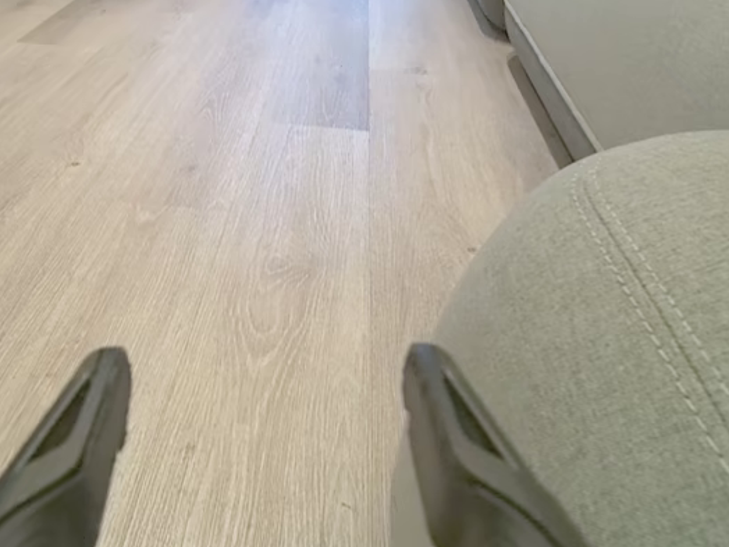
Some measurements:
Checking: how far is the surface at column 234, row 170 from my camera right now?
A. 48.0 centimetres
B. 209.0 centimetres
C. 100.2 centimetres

C. 100.2 centimetres

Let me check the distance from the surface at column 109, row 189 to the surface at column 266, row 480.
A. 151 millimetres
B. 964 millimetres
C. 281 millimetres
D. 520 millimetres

D. 520 millimetres

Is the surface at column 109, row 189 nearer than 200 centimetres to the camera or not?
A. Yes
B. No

A. Yes

